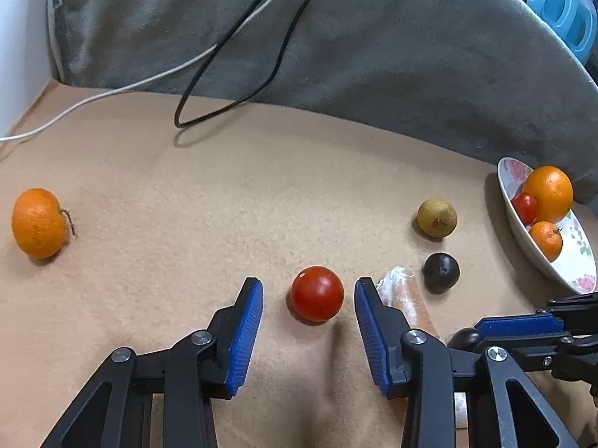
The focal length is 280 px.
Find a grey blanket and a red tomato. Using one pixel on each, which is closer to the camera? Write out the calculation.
Grey blanket: pixel (423, 48), depth ≈ 18.9 cm
Red tomato: pixel (318, 291), depth ≈ 11.6 cm
Compare the depths: 11.6 < 18.9
Answer: red tomato
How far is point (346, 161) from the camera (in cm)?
20.5
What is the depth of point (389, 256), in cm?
16.1
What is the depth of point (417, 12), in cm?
16.4
